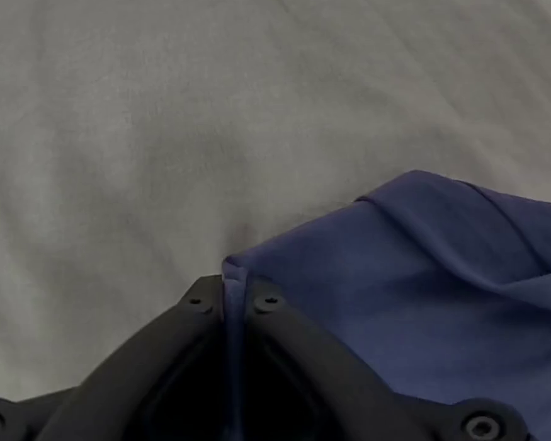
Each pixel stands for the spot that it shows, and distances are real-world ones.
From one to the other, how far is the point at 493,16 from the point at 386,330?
25.3 centimetres

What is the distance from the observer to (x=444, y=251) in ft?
0.515

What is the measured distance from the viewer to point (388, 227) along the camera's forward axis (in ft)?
0.535

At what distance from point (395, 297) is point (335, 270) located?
0.101 feet

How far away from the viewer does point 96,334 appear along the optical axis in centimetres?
14.9

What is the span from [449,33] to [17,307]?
320 mm

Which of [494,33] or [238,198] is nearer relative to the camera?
[238,198]

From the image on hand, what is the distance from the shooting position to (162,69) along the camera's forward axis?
0.661 ft

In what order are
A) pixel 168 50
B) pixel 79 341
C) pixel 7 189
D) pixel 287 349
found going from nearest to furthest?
pixel 287 349 → pixel 79 341 → pixel 7 189 → pixel 168 50

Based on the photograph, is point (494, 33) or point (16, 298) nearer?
point (16, 298)

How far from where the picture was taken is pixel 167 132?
0.186 metres

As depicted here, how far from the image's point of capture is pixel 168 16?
221 millimetres

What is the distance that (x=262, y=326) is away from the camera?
0.296 feet

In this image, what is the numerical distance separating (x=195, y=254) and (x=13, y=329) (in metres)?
0.104

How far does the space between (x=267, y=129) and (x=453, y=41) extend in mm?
153

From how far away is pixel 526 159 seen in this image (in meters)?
0.183

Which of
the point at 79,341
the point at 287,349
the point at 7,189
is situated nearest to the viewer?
the point at 287,349

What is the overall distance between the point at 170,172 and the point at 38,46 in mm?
170

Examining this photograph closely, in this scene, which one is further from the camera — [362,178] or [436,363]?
[362,178]

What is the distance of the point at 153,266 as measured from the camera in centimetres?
16.2

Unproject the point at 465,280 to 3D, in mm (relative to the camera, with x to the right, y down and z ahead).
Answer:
(90, 33, 158)

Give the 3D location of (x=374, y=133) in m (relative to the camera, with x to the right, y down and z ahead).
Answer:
(0.055, -0.045, 0.187)

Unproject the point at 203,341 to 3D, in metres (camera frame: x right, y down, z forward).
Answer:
(-0.017, 0.031, 0.087)
